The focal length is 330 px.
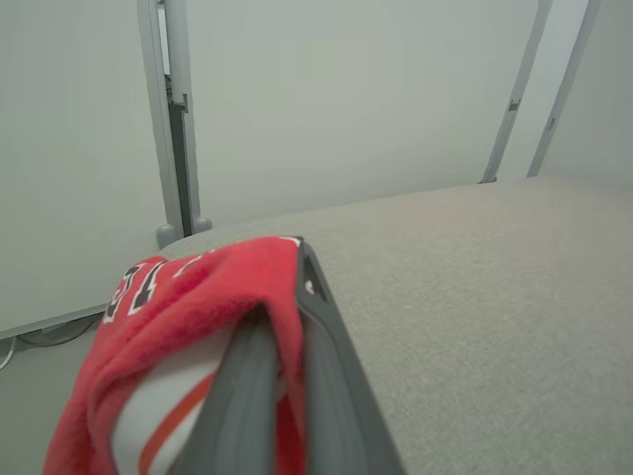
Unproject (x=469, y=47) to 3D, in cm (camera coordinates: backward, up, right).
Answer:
(-90.4, 52.8, 42.2)

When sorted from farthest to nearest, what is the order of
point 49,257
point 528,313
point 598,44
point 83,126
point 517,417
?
1. point 598,44
2. point 49,257
3. point 83,126
4. point 528,313
5. point 517,417

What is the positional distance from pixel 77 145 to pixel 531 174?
4.499 feet

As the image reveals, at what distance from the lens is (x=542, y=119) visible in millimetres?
1117

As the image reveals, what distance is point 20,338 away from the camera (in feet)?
2.117

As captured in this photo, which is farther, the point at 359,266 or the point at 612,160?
the point at 612,160

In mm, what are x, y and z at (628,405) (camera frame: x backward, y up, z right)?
(-233, -120, 224)

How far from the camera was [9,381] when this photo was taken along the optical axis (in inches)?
22.46

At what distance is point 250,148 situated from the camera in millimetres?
699

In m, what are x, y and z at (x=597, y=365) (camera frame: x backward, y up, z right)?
(-0.265, -0.103, 0.225)

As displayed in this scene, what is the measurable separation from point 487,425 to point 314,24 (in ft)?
2.339

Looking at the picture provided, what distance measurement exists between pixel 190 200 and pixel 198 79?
9.53 inches

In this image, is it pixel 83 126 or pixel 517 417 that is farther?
pixel 83 126

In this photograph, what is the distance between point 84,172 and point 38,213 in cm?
10.7

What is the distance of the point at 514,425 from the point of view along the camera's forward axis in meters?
0.217

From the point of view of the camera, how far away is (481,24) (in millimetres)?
890

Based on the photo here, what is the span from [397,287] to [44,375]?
71.4 centimetres

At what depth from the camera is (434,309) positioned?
1.026 feet

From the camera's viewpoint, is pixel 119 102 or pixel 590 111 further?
pixel 590 111

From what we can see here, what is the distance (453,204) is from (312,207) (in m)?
0.400

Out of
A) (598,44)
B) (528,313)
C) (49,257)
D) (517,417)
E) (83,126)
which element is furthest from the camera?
(598,44)

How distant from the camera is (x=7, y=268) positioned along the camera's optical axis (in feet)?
1.749

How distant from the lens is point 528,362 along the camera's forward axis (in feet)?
0.865
